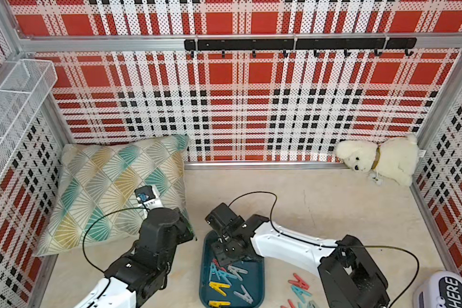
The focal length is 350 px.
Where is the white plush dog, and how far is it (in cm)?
(396, 161), 115.9 cm
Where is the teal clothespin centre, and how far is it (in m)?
(300, 293), 0.930 m
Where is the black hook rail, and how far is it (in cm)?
(283, 45), 91.0 cm
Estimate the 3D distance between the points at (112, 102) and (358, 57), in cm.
74.2
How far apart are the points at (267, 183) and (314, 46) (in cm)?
45.7
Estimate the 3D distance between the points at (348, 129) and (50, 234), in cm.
97.5
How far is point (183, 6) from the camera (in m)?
0.863
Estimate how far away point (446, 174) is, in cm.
108.3
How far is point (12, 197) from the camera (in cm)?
91.1
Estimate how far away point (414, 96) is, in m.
1.072
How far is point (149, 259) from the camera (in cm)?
61.8
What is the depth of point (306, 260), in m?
0.616
